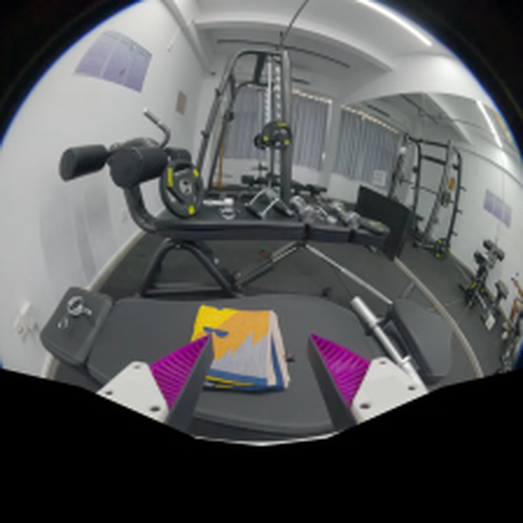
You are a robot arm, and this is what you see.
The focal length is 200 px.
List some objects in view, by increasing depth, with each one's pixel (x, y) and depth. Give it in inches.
- black weight bench: [117, 335], 13.7 in
- folded colorful towel: [248, 346], 15.1 in
- silver metal bar: [405, 363], 15.2 in
- black weight plate: [180, 190], 30.1 in
- black weight plate: [276, 134], 70.0 in
- gray curtain: [309, 115], 146.6 in
- gray curtain: [246, 124], 147.2 in
- gray curtain: [365, 148], 162.7 in

